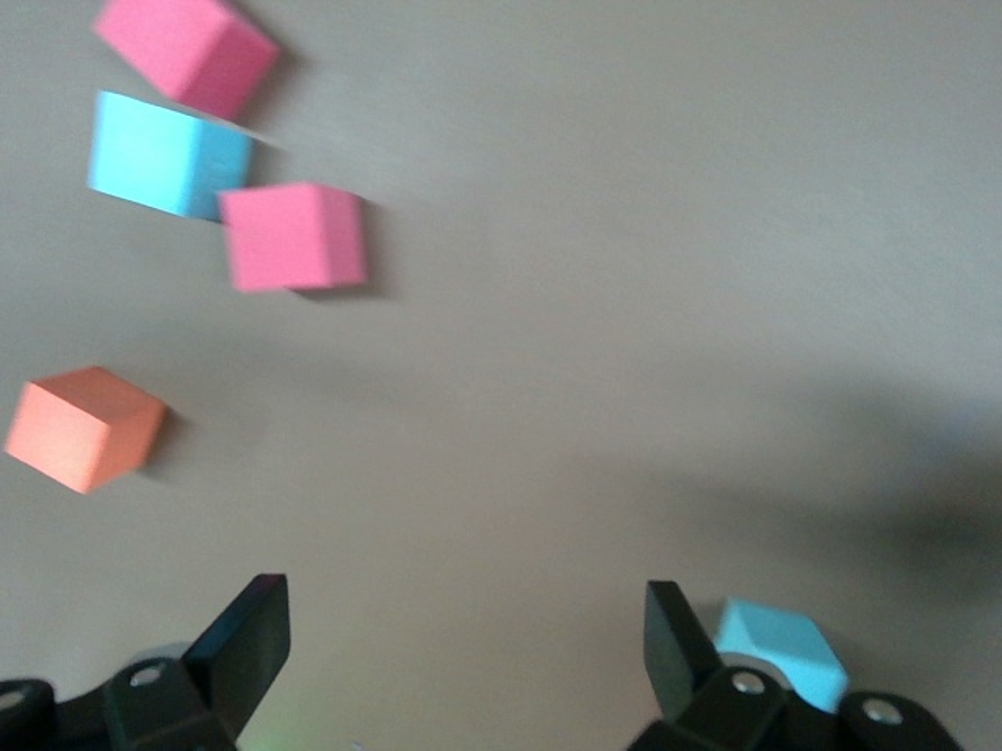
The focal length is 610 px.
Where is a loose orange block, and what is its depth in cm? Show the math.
Pixel: (85, 427)
Opposite edges: (54, 480), (112, 374)
Apparent size = sqrt((112 - 54)^2 + (480 - 374)^2) = 121 px
True size: about 8.4 cm
Distance = focal length * true size / apparent size = 610 * 8.4 / 121 = 42.3 cm
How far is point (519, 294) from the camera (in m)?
0.412
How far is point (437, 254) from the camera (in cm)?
41.2
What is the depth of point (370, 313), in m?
0.427
